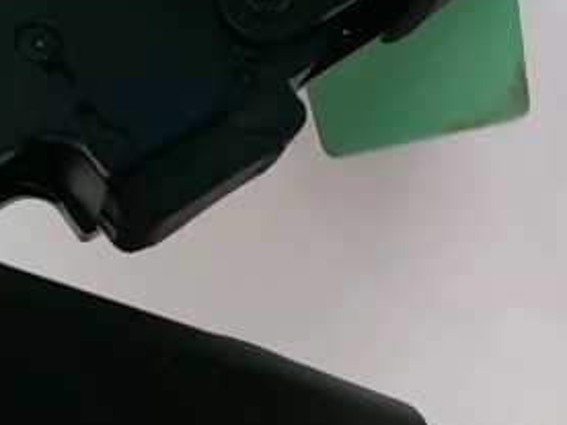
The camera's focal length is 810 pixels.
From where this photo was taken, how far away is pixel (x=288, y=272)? ~40.0 cm
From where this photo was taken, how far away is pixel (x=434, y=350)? ~43.0 cm
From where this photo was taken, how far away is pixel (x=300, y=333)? ~42.6 cm
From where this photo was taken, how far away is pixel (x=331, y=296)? ~40.9 cm
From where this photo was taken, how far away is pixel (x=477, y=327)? ~41.9 cm
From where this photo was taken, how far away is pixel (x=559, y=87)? ~33.3 cm
